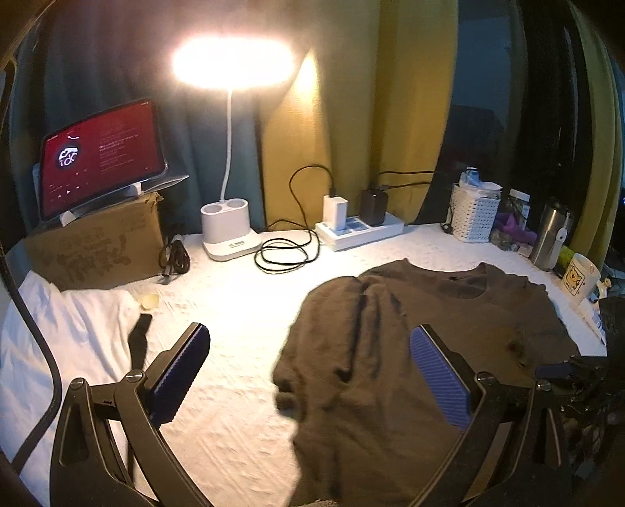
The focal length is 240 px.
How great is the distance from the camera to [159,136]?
297 millimetres

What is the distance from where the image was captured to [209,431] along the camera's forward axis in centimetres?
16.3

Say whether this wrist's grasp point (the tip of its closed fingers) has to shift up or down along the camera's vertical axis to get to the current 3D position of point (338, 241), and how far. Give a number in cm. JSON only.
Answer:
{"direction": "up", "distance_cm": 6.5}

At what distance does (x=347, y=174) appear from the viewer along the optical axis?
444 mm

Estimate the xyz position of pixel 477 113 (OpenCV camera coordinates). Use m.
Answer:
(0.440, -0.384, 0.433)

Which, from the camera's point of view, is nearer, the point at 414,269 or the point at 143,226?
the point at 143,226

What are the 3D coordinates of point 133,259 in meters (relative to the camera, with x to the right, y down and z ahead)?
(-0.278, 0.002, 0.303)

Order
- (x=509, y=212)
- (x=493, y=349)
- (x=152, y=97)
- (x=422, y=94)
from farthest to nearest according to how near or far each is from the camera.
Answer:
(x=509, y=212) > (x=422, y=94) > (x=152, y=97) > (x=493, y=349)

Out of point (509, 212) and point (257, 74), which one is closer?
point (257, 74)

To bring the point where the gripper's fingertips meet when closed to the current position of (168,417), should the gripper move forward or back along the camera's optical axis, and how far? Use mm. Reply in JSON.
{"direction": "back", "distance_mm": 71}

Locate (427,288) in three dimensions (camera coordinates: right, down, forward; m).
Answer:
(0.181, 0.047, 0.339)

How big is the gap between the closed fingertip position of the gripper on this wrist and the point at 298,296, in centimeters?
20.2

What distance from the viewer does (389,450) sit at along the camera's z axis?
5.95 inches

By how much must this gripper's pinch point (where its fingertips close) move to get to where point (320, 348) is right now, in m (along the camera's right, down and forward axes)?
(0.010, 0.054, 0.095)

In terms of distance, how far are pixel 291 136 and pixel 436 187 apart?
345 mm

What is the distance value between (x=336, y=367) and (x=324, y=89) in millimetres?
388

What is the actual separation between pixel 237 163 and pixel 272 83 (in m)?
0.154

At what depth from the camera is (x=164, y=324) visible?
0.263m

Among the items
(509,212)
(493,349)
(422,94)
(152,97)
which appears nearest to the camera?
(493,349)

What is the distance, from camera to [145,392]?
0.056m

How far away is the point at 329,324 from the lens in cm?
25.1

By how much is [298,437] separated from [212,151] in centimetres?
41.9

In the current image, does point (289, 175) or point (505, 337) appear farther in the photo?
point (289, 175)

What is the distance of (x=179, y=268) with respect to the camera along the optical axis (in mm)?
352

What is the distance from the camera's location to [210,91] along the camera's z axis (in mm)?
282

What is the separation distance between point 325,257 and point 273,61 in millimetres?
336

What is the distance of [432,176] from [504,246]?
24.9 centimetres
